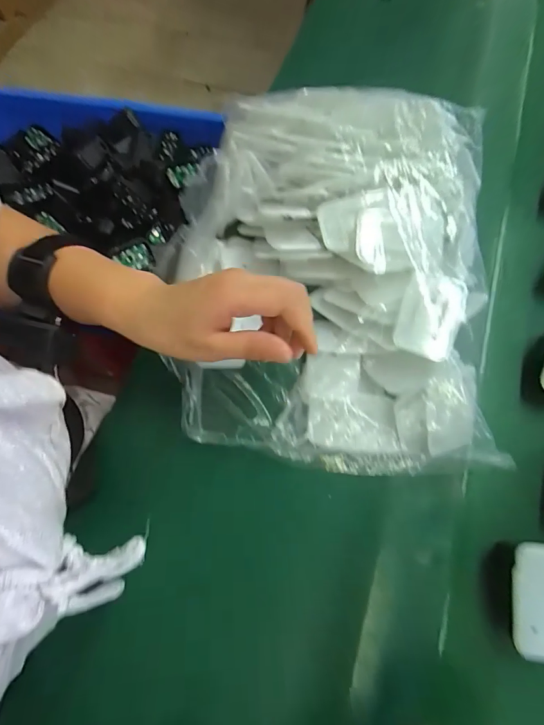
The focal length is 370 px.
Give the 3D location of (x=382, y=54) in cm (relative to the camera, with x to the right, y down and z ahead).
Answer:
(20.5, -57.1, 68.0)

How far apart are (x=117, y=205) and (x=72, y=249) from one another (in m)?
0.382

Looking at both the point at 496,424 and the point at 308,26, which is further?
the point at 308,26

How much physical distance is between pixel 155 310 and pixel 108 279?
5.3 cm

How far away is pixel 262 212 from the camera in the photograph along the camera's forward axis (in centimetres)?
33.8

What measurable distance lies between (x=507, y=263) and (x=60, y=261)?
1.322 ft

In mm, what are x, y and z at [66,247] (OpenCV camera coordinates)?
(-154, -86, 274)

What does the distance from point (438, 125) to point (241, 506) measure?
0.366 m

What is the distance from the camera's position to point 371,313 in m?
0.293

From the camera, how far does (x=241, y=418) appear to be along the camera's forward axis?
0.310 metres

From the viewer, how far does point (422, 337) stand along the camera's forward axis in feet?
0.922

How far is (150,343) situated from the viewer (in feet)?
0.819

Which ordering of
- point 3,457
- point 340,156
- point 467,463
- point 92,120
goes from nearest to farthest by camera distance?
point 3,457
point 467,463
point 340,156
point 92,120

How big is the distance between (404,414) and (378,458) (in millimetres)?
40

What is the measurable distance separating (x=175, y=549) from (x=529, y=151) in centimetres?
55.4

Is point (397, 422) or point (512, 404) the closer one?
point (397, 422)

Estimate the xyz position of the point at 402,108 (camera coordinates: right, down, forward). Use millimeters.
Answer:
(113, -221, 319)

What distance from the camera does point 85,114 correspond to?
2.036 ft

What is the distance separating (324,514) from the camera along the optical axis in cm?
29.6

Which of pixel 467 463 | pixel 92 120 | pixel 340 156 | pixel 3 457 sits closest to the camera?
pixel 3 457

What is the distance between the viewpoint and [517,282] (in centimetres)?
35.2

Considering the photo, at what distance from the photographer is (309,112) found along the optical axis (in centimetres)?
33.4

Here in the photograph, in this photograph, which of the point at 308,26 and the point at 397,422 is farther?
the point at 308,26
